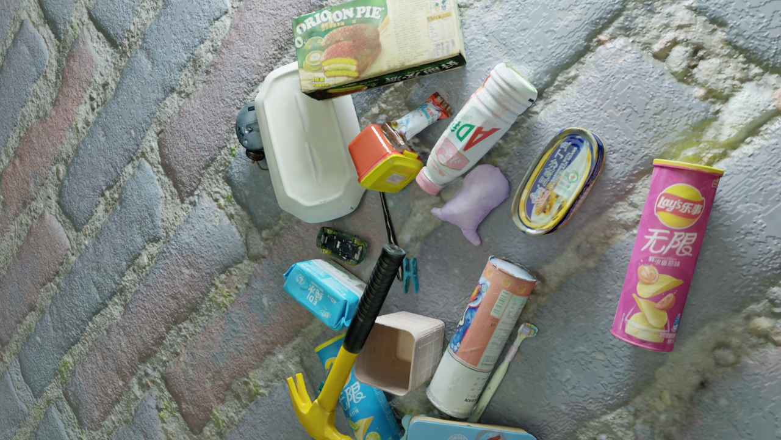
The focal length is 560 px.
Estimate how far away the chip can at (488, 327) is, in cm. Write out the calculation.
Opposite edges: (516, 264), (444, 413)
Actual size parallel to the image plane ≈ 22.3 cm
Size in the image = √((516 − 444)² + (413 − 264)²) = 165 px
Depth = focal length × actual size ÷ size in the image = 560 × 22.3 ÷ 165 = 75.7 cm
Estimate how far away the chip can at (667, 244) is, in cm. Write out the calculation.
Opposite edges: (689, 163), (642, 347)
Actual size parallel to the image plane ≈ 21.6 cm
Size in the image = √((689 − 642)² + (347 − 163)²) = 190 px
Depth = focal length × actual size ÷ size in the image = 560 × 21.6 ÷ 190 = 63.7 cm
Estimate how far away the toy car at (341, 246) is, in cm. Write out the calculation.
Opposite edges: (317, 234), (365, 256)
Actual size parallel to the image plane ≈ 8.3 cm
Size in the image = √((365 − 317)² + (256 − 234)²) = 53 px
Depth = focal length × actual size ÷ size in the image = 560 × 8.3 ÷ 53 = 87.7 cm
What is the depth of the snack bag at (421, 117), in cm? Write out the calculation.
Opposite edges: (396, 132), (446, 101)
Actual size parallel to the image plane ≈ 8.4 cm
Size in the image = √((446 − 396)² + (132 − 101)²) = 59 px
Depth = focal length × actual size ÷ size in the image = 560 × 8.4 ÷ 59 = 79.7 cm
